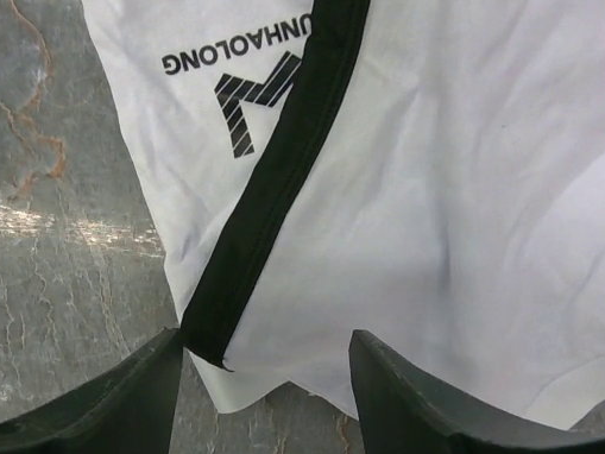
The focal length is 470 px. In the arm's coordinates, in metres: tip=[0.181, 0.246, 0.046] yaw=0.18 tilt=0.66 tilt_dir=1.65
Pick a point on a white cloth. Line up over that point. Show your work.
White cloth: at (470, 221)
Spot straight below the gripper: (261, 323)
Error right in the image ~ 0.073 m
Error up in the image ~ 0.036 m
Image right, in the arm's axes = (cos(yaw), sin(yaw)) = (cos(0.18), sin(0.18)) = (0.984, 0.179)
Image up, in the arm's axes = (-sin(yaw), cos(yaw)) = (-0.179, 0.984)
Move = error right * image right + error up * image up = 0.073 * (0.984, 0.179) + 0.036 * (-0.179, 0.984) = (0.065, 0.048) m
Goal = tip + move = (0.181, 0.246) + (0.065, 0.048) = (0.246, 0.294) m
Length of the move = sqrt(0.065**2 + 0.048**2) = 0.081 m
Lined up to begin with (within 0.02 m)? 0.081 >= 0.02, so no
